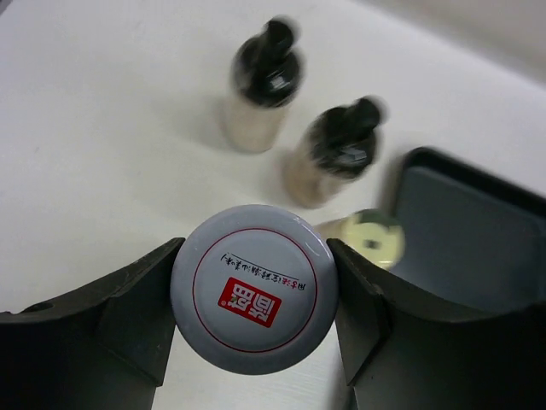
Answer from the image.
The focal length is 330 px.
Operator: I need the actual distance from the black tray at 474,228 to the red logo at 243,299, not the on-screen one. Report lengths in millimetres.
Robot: It comes to 386 mm.
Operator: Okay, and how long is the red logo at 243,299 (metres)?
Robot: Around 0.02 m, longest side.
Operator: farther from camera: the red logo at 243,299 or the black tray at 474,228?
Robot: The black tray is more distant.
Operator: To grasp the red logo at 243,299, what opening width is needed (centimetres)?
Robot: Roughly 1 cm.
